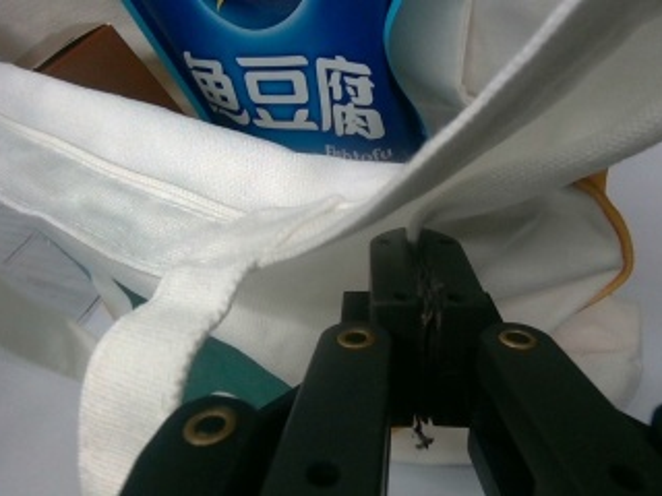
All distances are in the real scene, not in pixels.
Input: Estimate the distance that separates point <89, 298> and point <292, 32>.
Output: 30.5 cm.
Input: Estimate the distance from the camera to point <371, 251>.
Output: 10.1 cm.
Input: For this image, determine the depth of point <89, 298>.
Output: 39.4 cm.
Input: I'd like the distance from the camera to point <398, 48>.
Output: 16.7 cm.
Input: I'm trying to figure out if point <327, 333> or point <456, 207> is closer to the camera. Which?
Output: Point <327, 333>.
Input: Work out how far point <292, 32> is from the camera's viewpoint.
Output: 19.4 cm.
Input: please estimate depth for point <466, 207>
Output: 11.5 cm.
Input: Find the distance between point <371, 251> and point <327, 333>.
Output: 3.1 cm.
